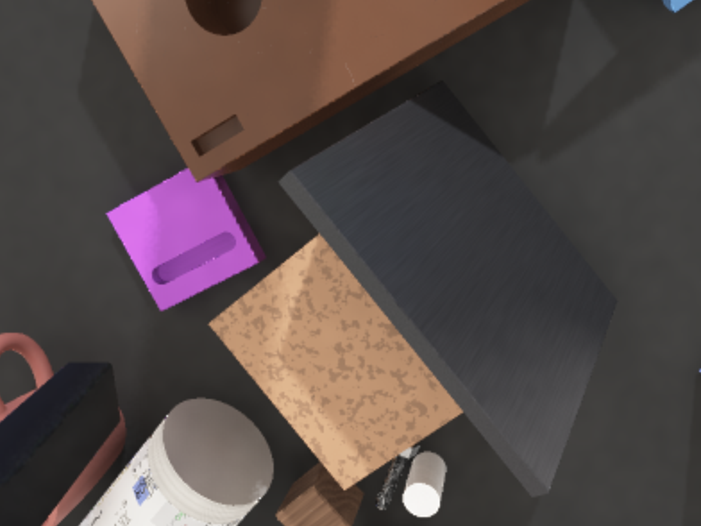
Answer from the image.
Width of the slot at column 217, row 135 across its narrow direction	9 mm
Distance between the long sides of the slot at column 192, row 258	11 mm
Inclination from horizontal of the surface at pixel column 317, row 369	0°
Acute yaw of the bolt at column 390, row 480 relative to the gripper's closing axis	69°
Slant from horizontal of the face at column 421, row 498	0°
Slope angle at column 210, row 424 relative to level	90°
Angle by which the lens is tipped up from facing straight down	22°
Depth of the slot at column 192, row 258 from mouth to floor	7 mm
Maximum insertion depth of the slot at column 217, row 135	6 mm
